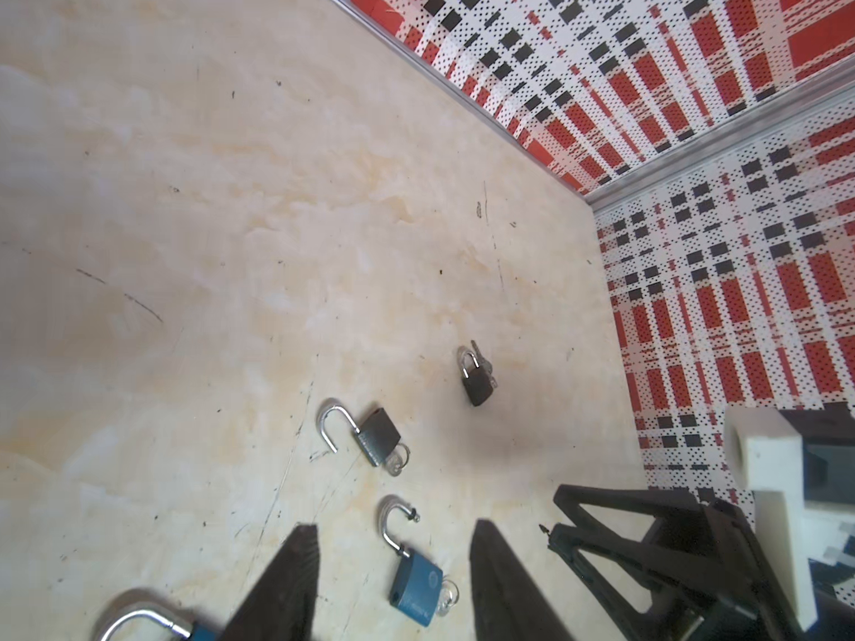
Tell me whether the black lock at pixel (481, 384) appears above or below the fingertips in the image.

The black lock at pixel (481, 384) appears above the fingertips in the image.

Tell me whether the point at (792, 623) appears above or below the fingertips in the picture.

In the picture, the point at (792, 623) is below the fingertips.

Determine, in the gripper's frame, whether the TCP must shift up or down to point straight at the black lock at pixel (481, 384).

The gripper should go down.

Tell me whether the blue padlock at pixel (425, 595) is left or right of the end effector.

The answer is right.

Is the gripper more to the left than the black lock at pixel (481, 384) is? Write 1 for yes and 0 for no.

1

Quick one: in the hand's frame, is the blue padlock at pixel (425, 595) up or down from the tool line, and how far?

You'd move 0.200 m down.

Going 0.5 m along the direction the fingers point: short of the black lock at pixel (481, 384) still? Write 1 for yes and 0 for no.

0

